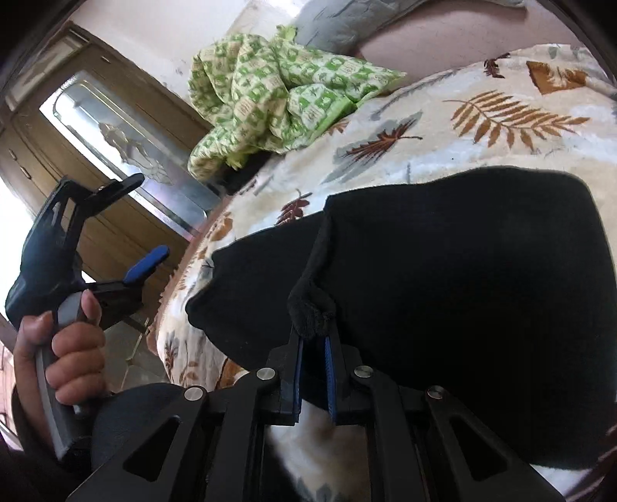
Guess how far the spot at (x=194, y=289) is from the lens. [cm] 40.5
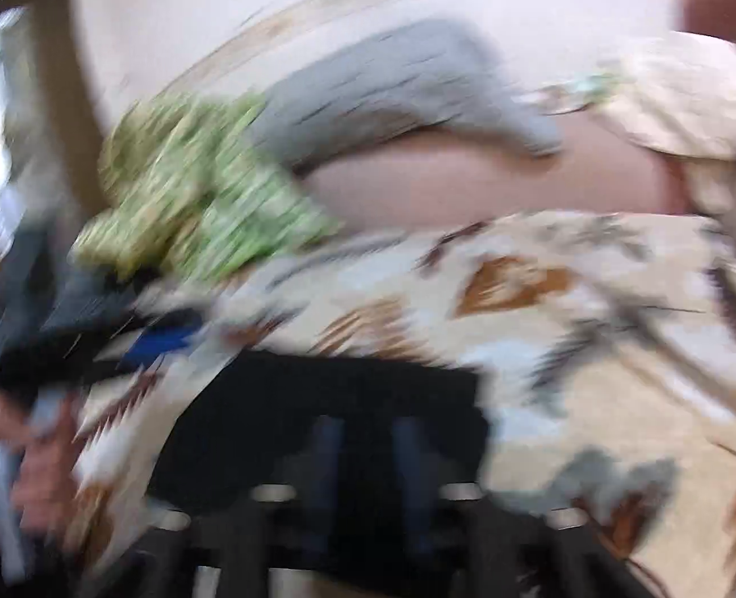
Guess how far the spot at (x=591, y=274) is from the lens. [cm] 30.2
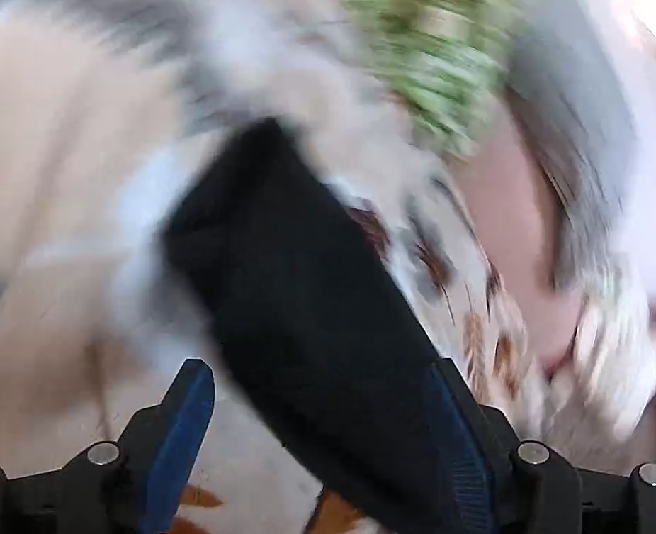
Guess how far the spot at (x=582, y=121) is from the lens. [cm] 59.0
